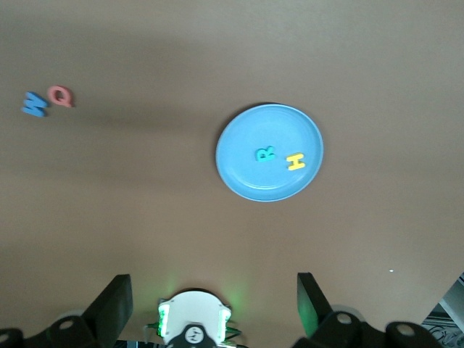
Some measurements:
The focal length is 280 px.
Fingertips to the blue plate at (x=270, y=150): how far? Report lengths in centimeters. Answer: 38.7 centimeters
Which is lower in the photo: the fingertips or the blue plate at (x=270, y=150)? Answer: the fingertips
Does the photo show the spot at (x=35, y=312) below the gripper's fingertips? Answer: yes
